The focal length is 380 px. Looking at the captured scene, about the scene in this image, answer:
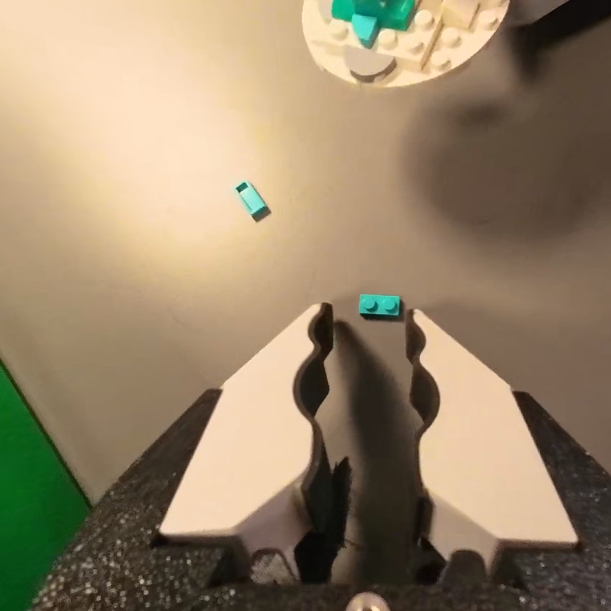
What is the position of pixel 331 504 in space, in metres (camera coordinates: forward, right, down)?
(0.140, 0.011, 0.078)

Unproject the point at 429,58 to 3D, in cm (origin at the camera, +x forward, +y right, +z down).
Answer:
(11.7, 3.8, -7.1)

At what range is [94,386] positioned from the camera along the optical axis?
0.172 meters

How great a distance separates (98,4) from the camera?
0.219 metres

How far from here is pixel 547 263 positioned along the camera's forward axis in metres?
0.145

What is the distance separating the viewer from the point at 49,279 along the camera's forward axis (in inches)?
7.44

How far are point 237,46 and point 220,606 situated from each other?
0.217 m

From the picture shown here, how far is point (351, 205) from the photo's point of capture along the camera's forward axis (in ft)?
0.553

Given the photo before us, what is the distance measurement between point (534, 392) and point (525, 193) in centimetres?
8.2

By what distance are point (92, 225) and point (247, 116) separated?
84 mm

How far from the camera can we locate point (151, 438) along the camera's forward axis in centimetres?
16.2

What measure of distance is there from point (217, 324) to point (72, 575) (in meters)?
0.114

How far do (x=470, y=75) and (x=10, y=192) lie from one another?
212 mm

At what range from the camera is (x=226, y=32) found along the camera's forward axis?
0.661ft

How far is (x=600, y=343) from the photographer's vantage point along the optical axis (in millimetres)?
133

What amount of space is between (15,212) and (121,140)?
57 mm

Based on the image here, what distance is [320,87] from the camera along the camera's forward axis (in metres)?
0.185

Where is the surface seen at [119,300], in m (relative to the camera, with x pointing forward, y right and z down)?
(0.180, -0.077, 0.000)
